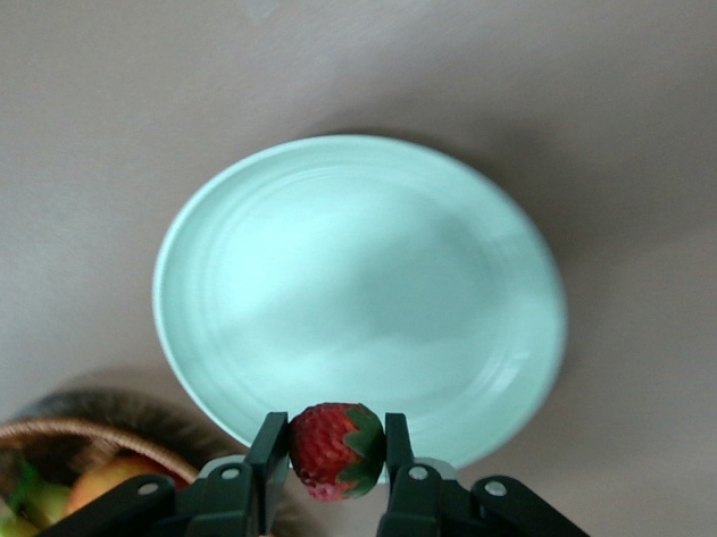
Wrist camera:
Between the empty mint plate at [359, 278] and the strawberry at [335, 449], the distance is 10 cm.
From the viewpoint of this photo, the strawberry at [335, 449] is 14 cm away.
The empty mint plate at [359, 278] is at a depth of 23 cm.
As far as I can tell, the spot at [517, 385] is 22 cm from the camera.
Seen from the camera, of the spot at [81, 307] and the spot at [542, 147] the further one is the spot at [81, 307].
A straight line from the spot at [517, 385] to the spot at [81, 307] would be 25 cm long.
The z-distance from the camera to the spot at [523, 258] is 20 cm.
